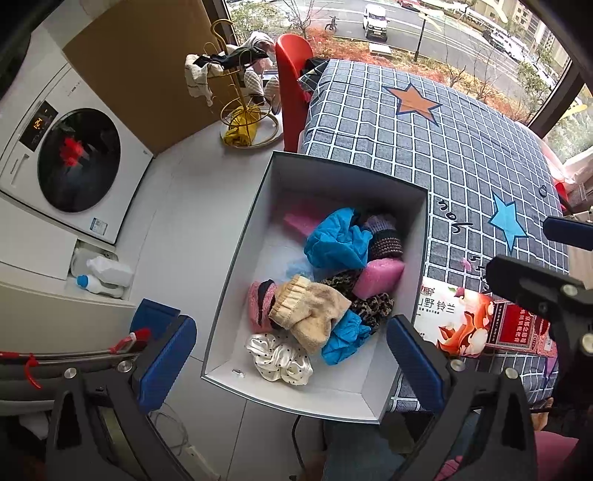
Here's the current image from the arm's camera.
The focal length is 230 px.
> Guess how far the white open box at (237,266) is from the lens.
244mm
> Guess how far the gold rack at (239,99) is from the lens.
963mm
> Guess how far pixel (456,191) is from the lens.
262mm
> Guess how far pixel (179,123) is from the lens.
1008mm
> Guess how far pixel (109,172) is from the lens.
815mm
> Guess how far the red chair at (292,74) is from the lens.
585mm
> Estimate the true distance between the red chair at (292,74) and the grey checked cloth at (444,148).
571mm
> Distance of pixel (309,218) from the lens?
295mm
